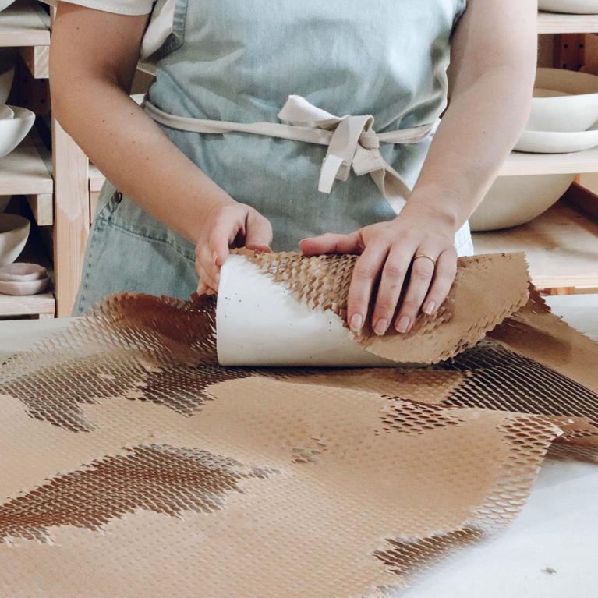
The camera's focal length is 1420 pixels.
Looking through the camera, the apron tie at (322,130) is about 167.4 cm away.
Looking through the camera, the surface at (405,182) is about 173.2 cm away.
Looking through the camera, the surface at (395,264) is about 135.8 cm away.
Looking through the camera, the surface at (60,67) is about 168.1 cm away.
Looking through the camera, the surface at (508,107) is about 164.1 cm away.
